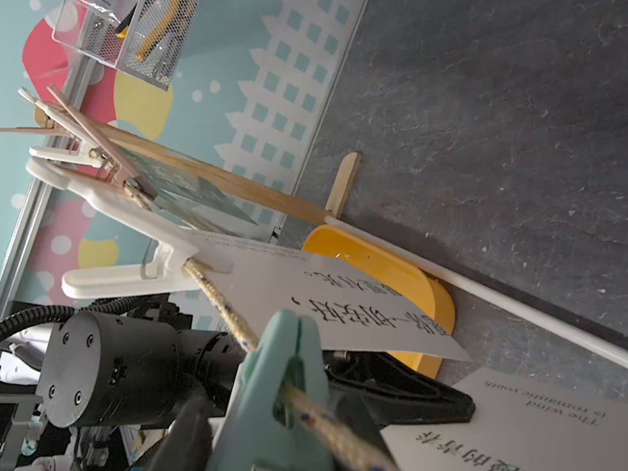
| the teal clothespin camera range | 8.1 centimeters |
